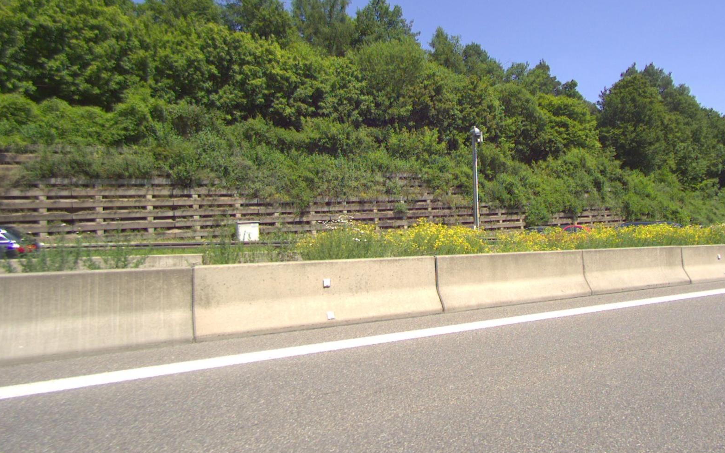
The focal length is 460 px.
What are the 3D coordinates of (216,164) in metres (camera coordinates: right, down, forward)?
(-8.78, -3.62, 28.02)

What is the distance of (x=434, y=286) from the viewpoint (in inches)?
275

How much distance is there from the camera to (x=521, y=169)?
133 ft

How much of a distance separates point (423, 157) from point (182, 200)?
18839 mm

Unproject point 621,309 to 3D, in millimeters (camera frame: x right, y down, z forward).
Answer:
(4040, 1241, 6922)

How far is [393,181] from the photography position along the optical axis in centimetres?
3404

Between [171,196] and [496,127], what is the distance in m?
33.1

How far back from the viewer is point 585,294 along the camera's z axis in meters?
8.16

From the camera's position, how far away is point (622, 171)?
47.6 metres

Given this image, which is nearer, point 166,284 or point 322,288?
point 166,284

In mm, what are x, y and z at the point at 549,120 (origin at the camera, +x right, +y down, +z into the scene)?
(23011, -12609, 54643)

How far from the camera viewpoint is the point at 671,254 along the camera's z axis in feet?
33.4

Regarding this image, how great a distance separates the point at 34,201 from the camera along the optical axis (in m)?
23.8

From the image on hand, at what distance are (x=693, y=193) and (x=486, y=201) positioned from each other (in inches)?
1693

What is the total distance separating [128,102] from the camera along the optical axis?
86.0 feet

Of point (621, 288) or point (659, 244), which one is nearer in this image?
point (621, 288)

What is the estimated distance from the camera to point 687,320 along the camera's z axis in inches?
248

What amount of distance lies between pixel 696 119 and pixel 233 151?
237ft

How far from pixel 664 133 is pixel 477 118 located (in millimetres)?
34674

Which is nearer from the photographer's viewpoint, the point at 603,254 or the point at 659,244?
the point at 603,254

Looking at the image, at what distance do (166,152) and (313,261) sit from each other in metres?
23.8

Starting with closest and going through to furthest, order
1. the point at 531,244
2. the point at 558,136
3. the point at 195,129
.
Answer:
the point at 531,244
the point at 195,129
the point at 558,136

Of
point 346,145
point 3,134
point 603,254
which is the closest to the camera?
point 603,254
